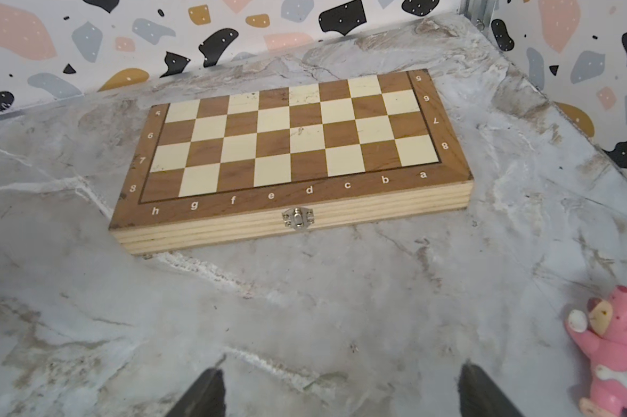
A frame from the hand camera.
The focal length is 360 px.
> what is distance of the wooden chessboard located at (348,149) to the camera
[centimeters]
Roughly 25.8 cm.
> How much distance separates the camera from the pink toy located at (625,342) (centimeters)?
Roughly 17.3 cm.
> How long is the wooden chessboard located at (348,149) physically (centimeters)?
Roughly 23.8 cm.
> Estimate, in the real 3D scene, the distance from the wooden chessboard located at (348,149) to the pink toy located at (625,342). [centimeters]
Roughly 18.3 cm.
